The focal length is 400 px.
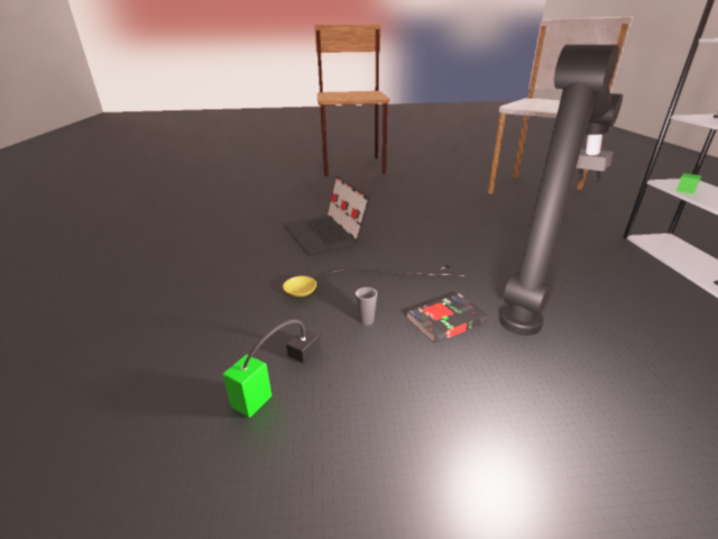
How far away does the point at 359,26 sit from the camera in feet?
8.292

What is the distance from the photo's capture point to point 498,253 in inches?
65.24

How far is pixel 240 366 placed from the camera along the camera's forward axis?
3.108ft

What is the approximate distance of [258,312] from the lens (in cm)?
132.1

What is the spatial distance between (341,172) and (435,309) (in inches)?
64.18

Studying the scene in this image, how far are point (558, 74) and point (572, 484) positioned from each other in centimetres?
88.9

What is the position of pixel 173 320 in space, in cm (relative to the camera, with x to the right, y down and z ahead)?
(-60.1, 16.5, 129.0)

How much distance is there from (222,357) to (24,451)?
1.515 feet

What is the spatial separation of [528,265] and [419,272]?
18.78 inches

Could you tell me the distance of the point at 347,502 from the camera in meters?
0.780

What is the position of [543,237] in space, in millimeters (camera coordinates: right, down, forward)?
(498, -86, 1075)

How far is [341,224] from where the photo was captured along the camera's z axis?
1859 millimetres

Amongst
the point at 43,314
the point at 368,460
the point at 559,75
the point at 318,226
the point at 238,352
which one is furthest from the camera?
the point at 318,226

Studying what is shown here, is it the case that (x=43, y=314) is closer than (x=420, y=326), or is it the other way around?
(x=420, y=326)

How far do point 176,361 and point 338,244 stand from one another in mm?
818

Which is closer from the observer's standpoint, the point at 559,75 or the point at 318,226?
the point at 559,75

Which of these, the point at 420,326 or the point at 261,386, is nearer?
the point at 261,386

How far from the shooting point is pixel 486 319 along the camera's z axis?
1257 mm

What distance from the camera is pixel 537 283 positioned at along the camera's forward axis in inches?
44.85

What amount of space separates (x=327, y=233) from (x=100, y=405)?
108.9cm

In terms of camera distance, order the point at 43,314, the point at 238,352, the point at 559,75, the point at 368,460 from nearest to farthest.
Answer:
the point at 368,460, the point at 559,75, the point at 238,352, the point at 43,314

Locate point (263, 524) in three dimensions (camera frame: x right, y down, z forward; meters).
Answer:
(-0.180, 0.478, 0.746)

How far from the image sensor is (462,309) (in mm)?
1278
